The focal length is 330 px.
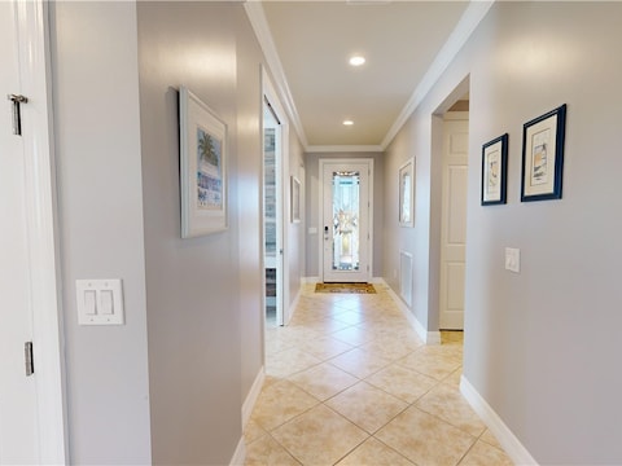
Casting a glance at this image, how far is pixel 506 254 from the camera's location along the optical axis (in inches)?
68.4

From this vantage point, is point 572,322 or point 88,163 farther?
point 572,322

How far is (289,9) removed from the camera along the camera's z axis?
204 centimetres

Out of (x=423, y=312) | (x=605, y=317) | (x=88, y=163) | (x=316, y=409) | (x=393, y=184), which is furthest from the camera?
(x=393, y=184)

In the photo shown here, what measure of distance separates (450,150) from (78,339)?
344 centimetres

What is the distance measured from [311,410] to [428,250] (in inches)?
72.0

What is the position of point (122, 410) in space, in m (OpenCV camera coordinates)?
(-0.49, 0.47, 0.88)

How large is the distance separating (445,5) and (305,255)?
455 cm

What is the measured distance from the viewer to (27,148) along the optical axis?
0.85 meters

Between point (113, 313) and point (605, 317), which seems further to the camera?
point (605, 317)

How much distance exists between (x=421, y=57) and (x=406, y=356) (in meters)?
2.54

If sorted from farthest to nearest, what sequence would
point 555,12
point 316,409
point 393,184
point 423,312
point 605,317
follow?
point 393,184
point 423,312
point 316,409
point 555,12
point 605,317

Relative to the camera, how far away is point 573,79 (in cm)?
123

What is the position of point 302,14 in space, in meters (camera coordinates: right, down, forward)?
(-0.05, -1.39, 2.09)

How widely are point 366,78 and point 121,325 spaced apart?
2916 millimetres

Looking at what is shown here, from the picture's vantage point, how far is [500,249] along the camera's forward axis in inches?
70.7

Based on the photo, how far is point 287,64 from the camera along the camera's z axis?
2.79 meters

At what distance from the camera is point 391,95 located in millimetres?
3454

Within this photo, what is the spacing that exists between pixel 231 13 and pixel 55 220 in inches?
53.8

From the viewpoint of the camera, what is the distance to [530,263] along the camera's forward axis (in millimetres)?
1526

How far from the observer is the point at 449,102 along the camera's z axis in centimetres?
272

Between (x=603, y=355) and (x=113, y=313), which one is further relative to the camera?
(x=603, y=355)

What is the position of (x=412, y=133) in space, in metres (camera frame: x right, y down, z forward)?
(1.20, -1.16, 3.76)
